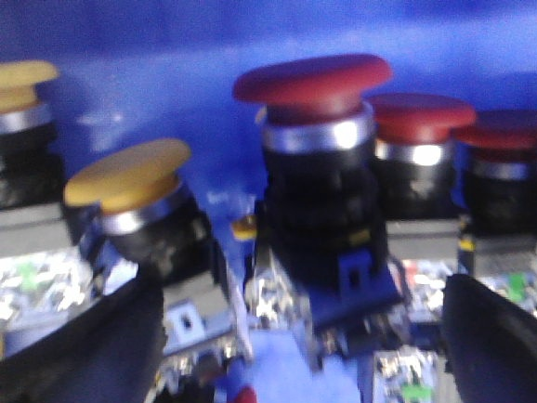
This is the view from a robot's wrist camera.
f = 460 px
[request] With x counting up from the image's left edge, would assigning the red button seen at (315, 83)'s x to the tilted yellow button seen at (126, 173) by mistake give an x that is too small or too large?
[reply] too large
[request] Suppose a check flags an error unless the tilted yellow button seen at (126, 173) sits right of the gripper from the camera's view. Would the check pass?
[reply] no
